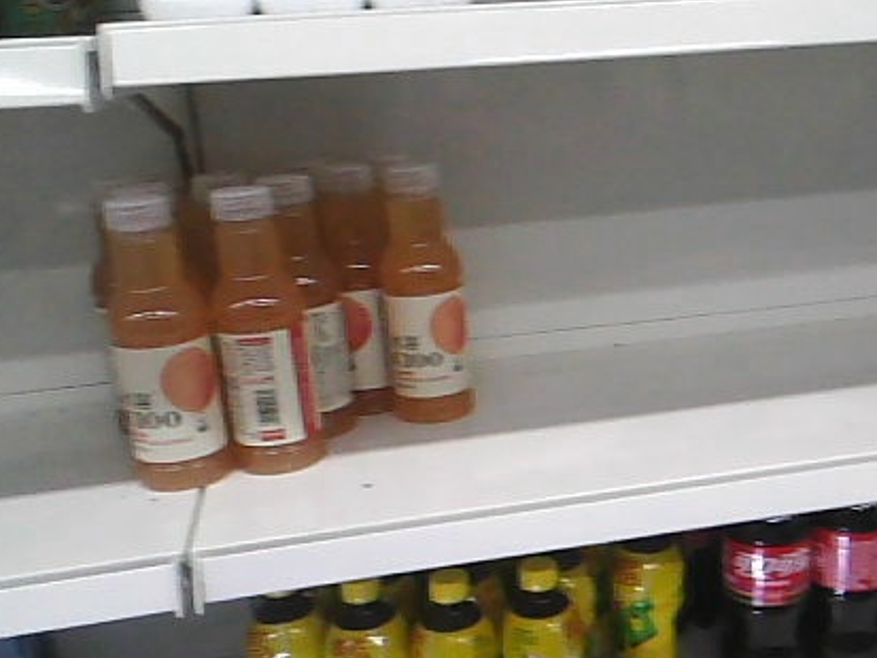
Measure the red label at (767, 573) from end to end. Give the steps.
Real size: about 7.7 cm
Edge pixels: (723, 573), (810, 573)
Size in pixels = 810 - 723 = 87 px
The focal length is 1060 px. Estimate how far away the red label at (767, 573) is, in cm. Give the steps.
Depth = focal length * real size / size in pixels = 1060 * 7.7 / 87 = 93.8 cm
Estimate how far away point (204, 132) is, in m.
0.887
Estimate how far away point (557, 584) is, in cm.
82.5
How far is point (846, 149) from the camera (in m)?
1.023
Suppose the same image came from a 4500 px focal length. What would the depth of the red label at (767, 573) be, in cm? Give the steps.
Depth = focal length * real size / size in pixels = 4500 * 7.7 / 87 = 398.3 cm
